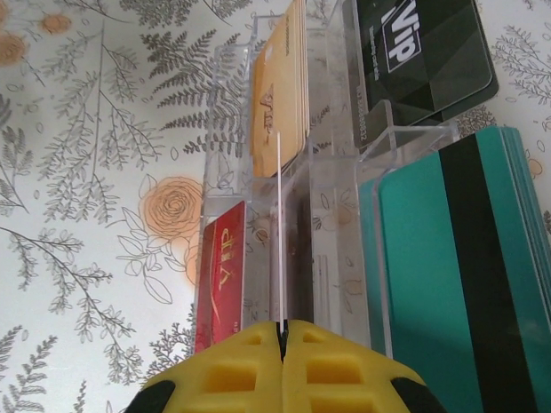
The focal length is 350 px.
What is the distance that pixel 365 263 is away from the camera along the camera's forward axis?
0.128 metres

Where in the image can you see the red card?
(221,270)

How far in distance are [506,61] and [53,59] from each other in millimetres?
327

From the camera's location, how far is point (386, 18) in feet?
0.482

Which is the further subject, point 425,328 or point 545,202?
point 545,202

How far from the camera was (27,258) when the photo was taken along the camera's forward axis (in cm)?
19.3

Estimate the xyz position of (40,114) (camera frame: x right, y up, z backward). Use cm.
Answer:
(-15.4, 6.1, -22.6)

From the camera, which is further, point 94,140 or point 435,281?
point 94,140

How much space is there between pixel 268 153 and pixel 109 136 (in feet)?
0.396

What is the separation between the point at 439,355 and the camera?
97mm

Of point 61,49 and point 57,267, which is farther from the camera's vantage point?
point 61,49

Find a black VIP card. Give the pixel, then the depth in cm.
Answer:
(417, 52), 13.0 cm

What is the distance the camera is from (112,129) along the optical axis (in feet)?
0.734

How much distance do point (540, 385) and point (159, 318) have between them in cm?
16.3

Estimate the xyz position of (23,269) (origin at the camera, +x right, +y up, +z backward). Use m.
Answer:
(-0.140, -0.035, -0.191)

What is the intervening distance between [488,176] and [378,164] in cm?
4.2

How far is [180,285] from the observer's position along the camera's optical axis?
0.191 metres

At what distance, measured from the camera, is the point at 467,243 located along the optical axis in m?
0.098

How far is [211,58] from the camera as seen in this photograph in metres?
0.246
